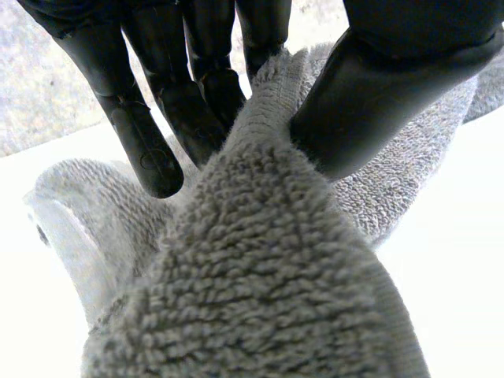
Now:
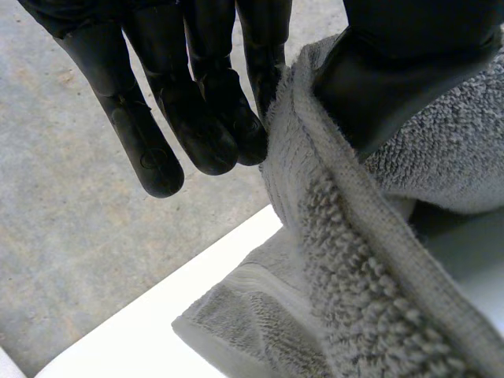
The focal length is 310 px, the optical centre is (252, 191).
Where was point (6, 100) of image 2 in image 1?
out of view
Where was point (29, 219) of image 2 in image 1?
out of view
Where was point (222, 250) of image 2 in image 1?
[91, 135]
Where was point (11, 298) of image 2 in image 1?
out of view
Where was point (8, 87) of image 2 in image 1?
out of view
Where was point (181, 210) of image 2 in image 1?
[55, 86]
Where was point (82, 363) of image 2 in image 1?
out of view
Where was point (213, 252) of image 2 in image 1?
[83, 136]
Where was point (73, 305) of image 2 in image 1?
out of view
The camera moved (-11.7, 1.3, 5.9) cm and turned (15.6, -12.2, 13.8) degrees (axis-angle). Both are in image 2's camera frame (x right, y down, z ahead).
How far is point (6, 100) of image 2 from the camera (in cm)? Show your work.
Match in image 1: out of view, so can't triangulate
Estimated depth ≈ 51.8 cm
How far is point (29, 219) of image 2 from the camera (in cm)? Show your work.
Match in image 1: out of view, so can't triangulate
Estimated depth ≈ 52.5 cm
